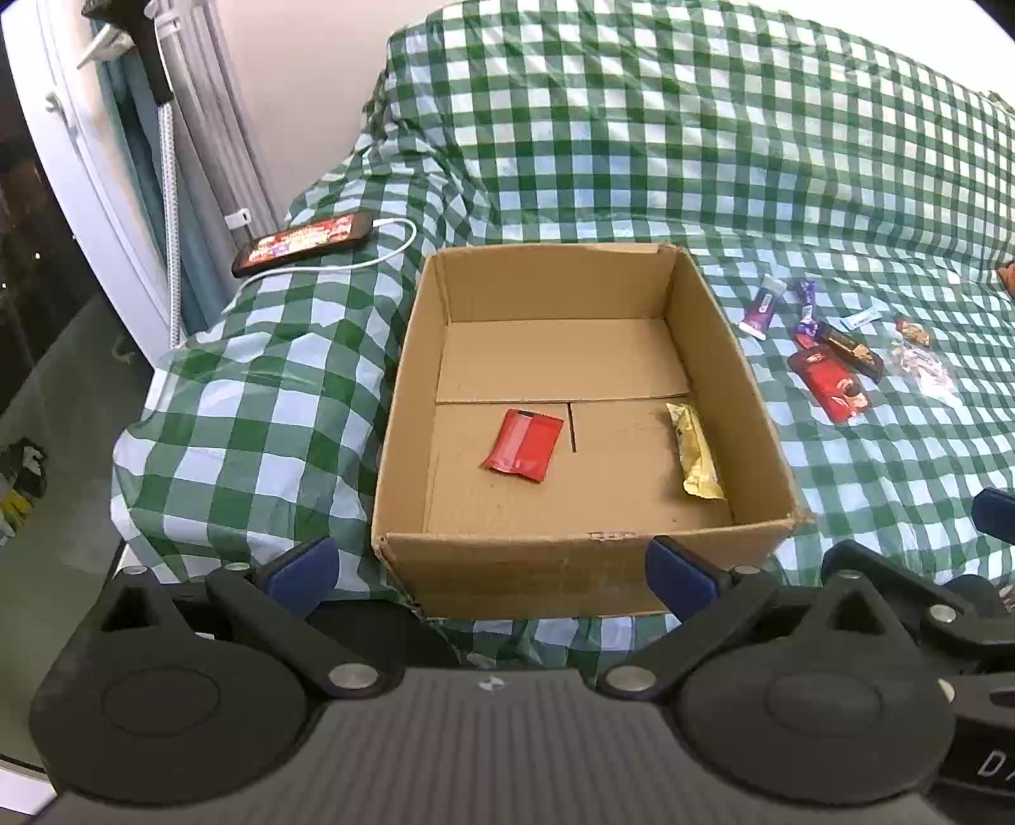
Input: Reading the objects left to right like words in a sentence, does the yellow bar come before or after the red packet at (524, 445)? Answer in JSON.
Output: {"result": "after"}
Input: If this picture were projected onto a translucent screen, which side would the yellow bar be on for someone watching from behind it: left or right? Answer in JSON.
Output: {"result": "left"}
